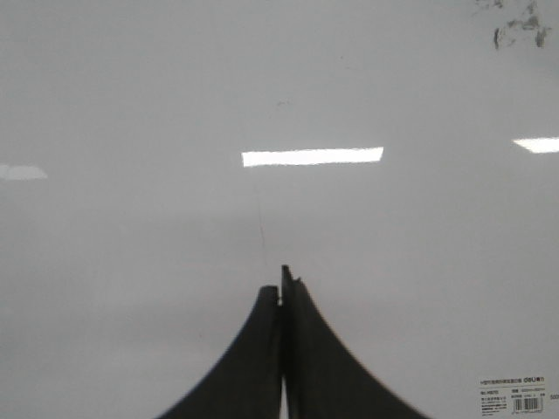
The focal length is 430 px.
> Please report the distance between the lens and the white barcode label at [513, 395].
29.5cm
> The white barcode label at [513, 395] from the spot at pixel [364, 254], distance?
13.8cm
> Quick one: the spot at pixel [141, 367] or the spot at pixel [336, 394], which is farther out from the camera?
the spot at pixel [141, 367]
> What's the distance from my viewpoint to the spot at pixel [204, 302]?
29.9cm
> I want to know how far the spot at pixel [184, 18] is from the camera.
31.9cm
> The spot at pixel [364, 254] — depth?
30.1cm
